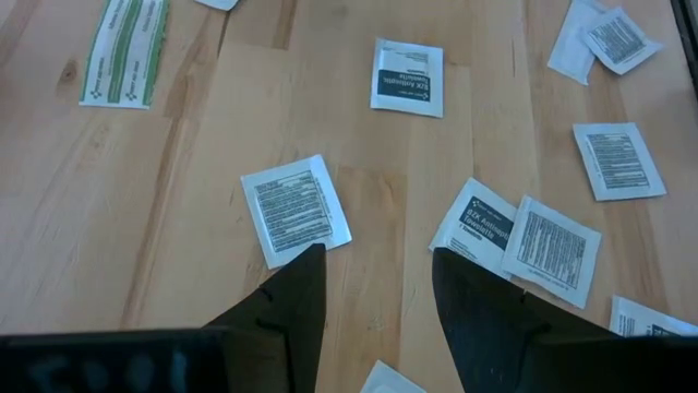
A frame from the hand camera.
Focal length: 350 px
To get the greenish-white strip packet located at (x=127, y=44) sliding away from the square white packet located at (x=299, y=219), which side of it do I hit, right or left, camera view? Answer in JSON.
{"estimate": "right"}

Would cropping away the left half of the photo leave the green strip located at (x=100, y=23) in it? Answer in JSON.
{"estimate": "no"}

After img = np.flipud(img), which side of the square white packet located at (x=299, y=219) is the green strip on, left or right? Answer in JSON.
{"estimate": "left"}

